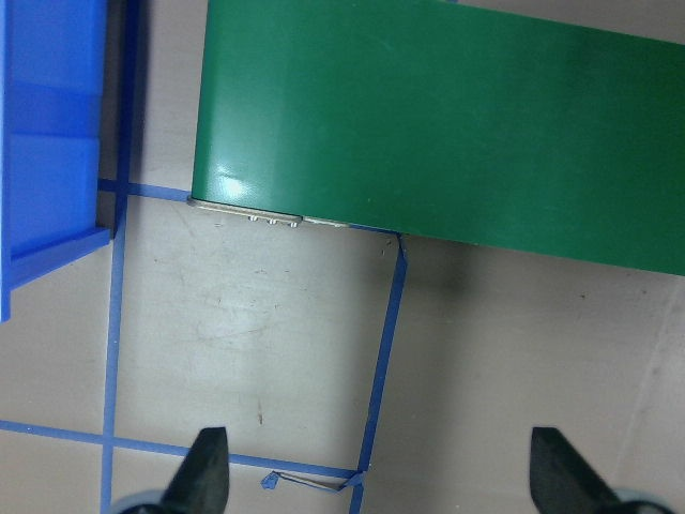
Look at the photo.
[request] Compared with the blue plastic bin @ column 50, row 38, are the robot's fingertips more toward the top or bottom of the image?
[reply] The robot's fingertips are closer to the bottom edge than the blue plastic bin @ column 50, row 38.
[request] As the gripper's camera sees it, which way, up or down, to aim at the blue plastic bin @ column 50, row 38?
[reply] Up, in the image.
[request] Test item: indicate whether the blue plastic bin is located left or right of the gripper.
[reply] From what I can see, left.
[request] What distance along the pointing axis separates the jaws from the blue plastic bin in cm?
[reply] 16.9 cm or so.
